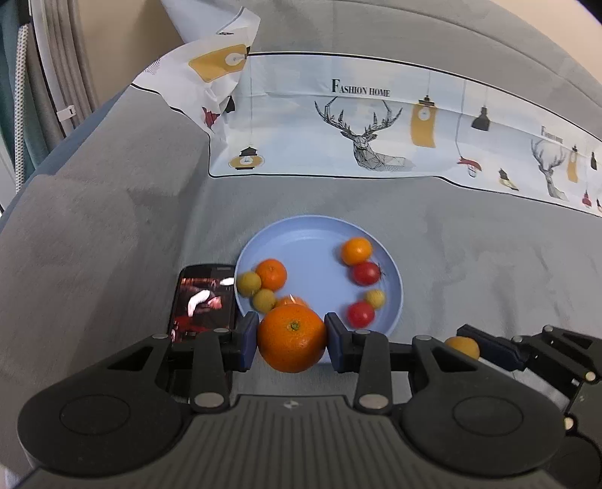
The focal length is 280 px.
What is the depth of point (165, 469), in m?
0.036
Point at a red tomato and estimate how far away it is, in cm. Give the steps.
Position in the image: (366, 273)
Edge pixels: (352, 278), (380, 270)
Span in the image = √((380 − 352)² + (278 − 270)²) = 29 px
True span ≈ 3.7 cm
Depth = focal length × true span / span in the image = 280 × 3.7 / 29 = 35.7 cm
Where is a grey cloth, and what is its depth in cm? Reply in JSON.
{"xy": [470, 263], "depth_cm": 37.7}
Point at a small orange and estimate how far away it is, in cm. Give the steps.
Position in the image: (271, 274)
Edge pixels: (266, 259), (278, 290)
Span in the image = √((278 − 266)² + (290 − 259)²) = 33 px
True span ≈ 3.9 cm
Depth = focal length × true span / span in the image = 280 × 3.9 / 33 = 33.1 cm
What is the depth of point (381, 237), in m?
0.400
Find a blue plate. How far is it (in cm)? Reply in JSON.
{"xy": [301, 252], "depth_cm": 36.2}
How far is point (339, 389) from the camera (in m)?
0.261
